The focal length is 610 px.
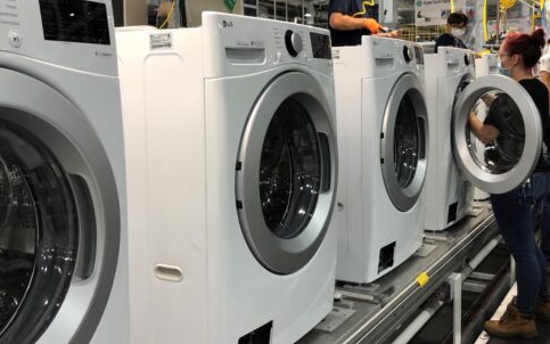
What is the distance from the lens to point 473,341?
11.6 feet

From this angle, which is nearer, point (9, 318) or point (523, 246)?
point (9, 318)

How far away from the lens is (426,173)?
3.31 m

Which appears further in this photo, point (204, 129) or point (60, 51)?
point (204, 129)

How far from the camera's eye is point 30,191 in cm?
127

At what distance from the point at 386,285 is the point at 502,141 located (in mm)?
1492

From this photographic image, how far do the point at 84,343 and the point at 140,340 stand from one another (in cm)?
59

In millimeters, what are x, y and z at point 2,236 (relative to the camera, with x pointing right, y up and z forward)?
(-589, -139, 1293)

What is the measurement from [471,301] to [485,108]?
129cm

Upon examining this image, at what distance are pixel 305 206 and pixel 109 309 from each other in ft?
3.29

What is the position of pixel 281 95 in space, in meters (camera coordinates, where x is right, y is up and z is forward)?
(0.02, 0.23, 1.82)

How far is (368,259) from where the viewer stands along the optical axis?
103 inches

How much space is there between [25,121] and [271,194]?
111 cm

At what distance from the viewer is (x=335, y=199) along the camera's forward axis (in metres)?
2.24

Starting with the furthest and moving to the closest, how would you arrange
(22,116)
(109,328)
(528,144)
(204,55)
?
1. (528,144)
2. (204,55)
3. (109,328)
4. (22,116)

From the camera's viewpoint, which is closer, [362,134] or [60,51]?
[60,51]

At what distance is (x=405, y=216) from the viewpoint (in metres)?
2.91

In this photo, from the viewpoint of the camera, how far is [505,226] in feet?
10.9

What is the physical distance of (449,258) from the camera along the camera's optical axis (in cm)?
327

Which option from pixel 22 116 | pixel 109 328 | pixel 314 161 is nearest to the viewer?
pixel 22 116

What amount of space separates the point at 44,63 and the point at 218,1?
5.49ft

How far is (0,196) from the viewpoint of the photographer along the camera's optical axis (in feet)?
4.17

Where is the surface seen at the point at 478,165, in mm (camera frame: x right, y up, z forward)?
(1215, 38, 3684)
